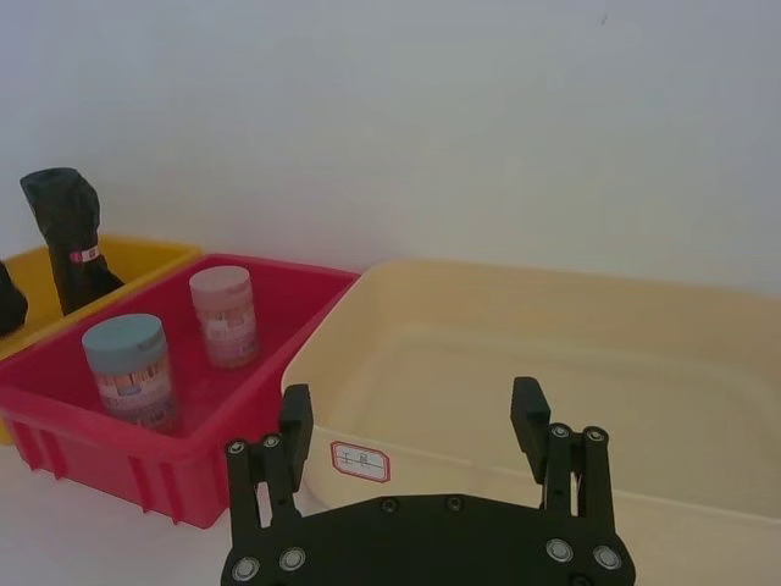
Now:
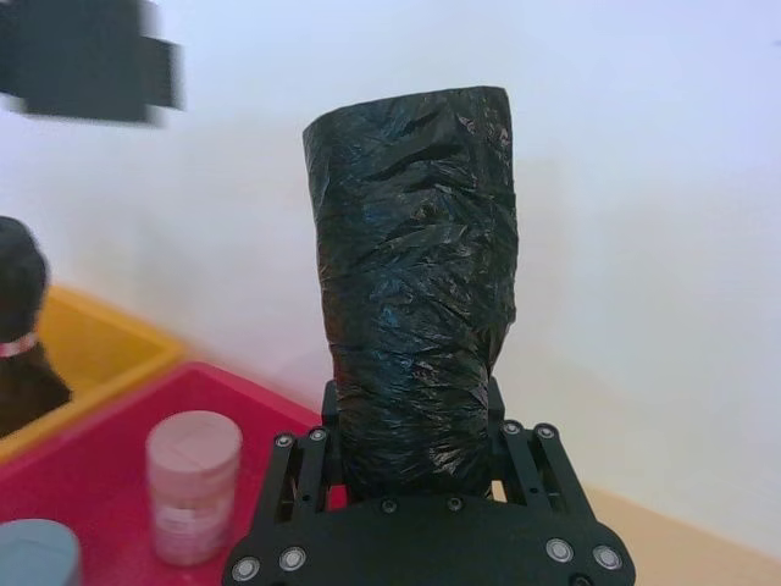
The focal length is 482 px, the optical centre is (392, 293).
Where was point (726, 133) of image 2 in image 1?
out of view
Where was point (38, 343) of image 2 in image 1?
[100, 255]
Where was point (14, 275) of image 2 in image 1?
[77, 199]
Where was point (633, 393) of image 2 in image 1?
[506, 186]
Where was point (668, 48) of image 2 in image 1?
out of view
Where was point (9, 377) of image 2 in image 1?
[88, 277]
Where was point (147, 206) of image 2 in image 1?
[150, 153]
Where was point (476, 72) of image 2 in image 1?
out of view
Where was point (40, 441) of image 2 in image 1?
[121, 298]
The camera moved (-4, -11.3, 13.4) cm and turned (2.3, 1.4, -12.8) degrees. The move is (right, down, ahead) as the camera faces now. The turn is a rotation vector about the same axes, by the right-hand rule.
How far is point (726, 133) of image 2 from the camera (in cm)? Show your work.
Same point in image 1: out of view, so can't triangulate
Depth: about 22.4 cm
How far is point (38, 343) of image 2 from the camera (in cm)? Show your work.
Same point in image 1: (100, 255)
Lens distortion: small
With the camera's turn undone = (100, 255) rotated by (-2.3, -1.4, 12.8) degrees = (99, 208)
Disparity in y = 208 - 343 = -135 px
Pixels from centre = 208 - 293 = -85 px
Depth = (focal length * move down - pixels from centre * move ahead) / disparity = (482 * (-11.3) - (-85) * 13.4) / (-135) = (-5446.6 - (-1139)) / (-135) = -4307.6 / (-135) = 31.9 cm
